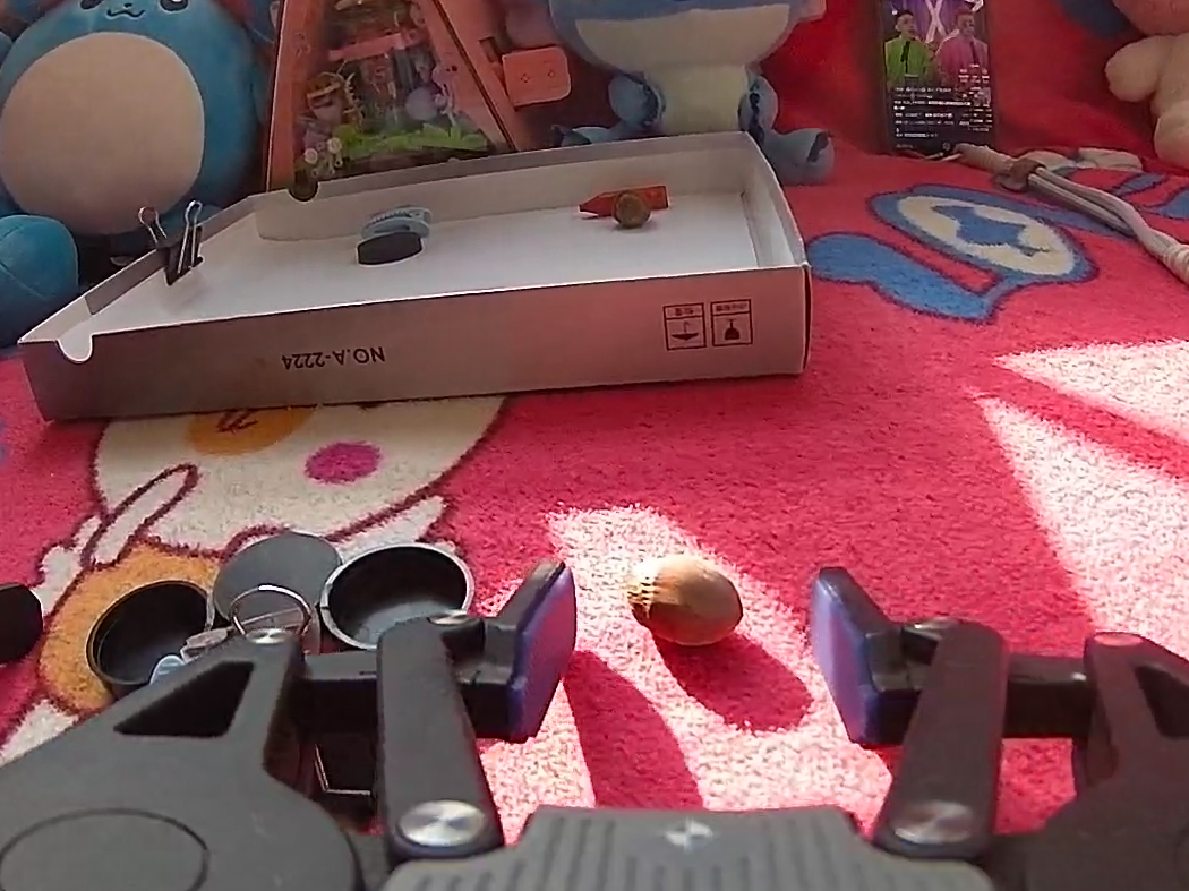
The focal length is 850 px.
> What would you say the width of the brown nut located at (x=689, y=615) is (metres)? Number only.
0.021
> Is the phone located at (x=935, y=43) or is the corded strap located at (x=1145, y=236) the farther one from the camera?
phone
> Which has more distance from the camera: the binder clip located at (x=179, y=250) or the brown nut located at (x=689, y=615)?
binder clip
